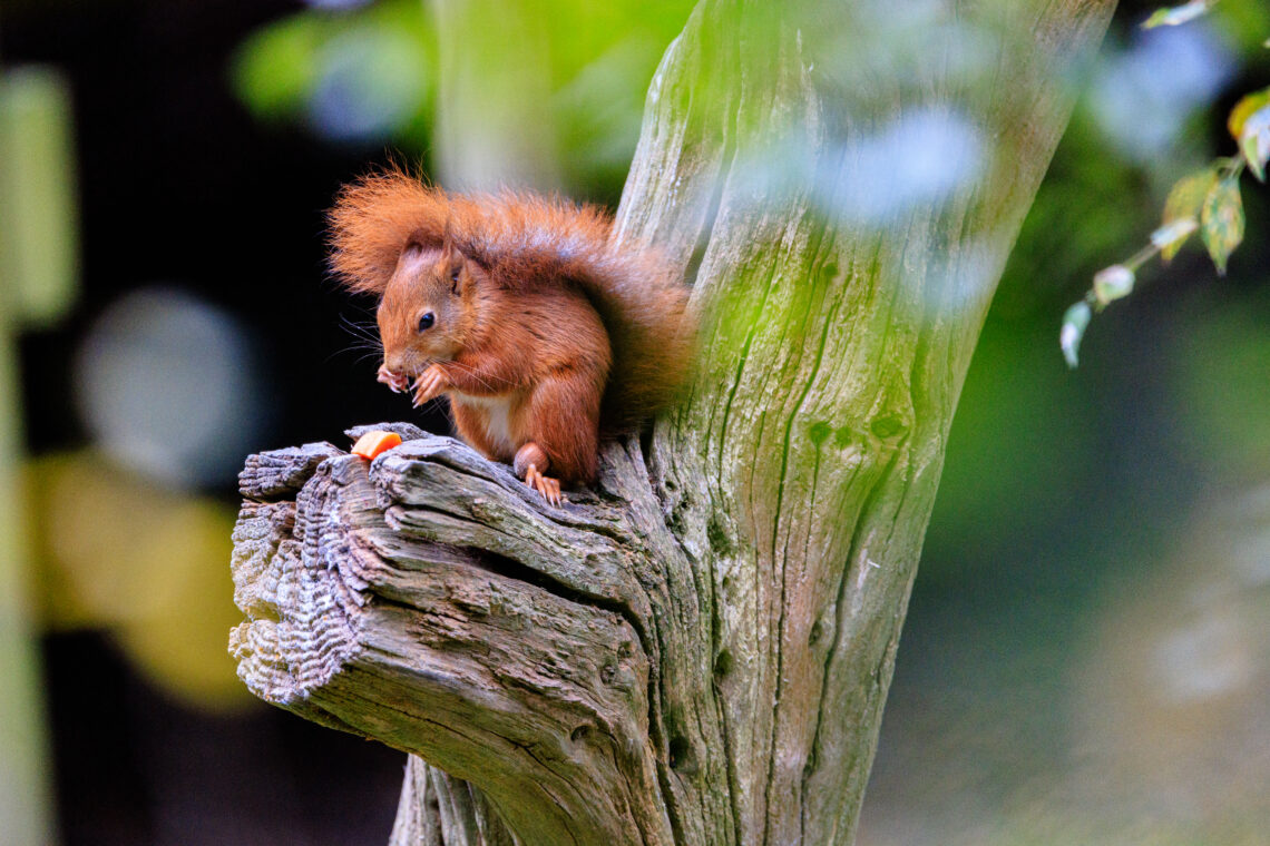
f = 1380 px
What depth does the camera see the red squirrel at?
706 mm
